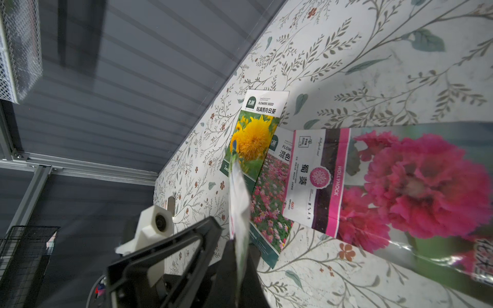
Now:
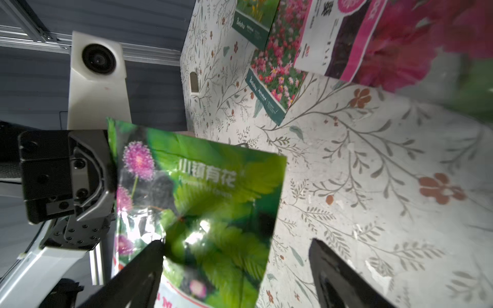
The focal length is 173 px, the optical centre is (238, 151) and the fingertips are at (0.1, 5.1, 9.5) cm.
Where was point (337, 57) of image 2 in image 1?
[318, 216]
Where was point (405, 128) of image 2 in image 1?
[393, 286]
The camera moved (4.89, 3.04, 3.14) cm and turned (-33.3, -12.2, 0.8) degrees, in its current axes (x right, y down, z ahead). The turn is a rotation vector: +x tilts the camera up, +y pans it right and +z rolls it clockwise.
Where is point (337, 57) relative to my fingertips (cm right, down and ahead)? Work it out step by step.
Match in image 1: (318, 216)
Lens distortion: small, but non-square pixels can throw off triangulation
Depth by eye ≈ 15.5 cm
Right of the camera ≈ 8.9 cm
Down from the camera ≈ -7.8 cm
Offset = (right, down, depth) - fingertips = (8.9, -7.8, 15.5) - (0.1, 5.1, 9.5) = (8.8, -12.9, 6.0) cm
Is that point where the fingertips would close? no
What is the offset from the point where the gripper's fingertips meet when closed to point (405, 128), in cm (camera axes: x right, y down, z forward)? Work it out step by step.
Match in image 1: (393, 286)
Lens distortion: small, but non-square pixels can throw off triangulation
Depth by eye ≈ 11.9 cm
Right of the camera ≈ 11.5 cm
Down from the camera ≈ -1.4 cm
Offset = (right, down, depth) - fingertips = (11.5, -1.4, 11.9) - (0.1, 5.1, 9.5) = (11.4, -6.5, 2.4) cm
Is that point where the fingertips would close? no
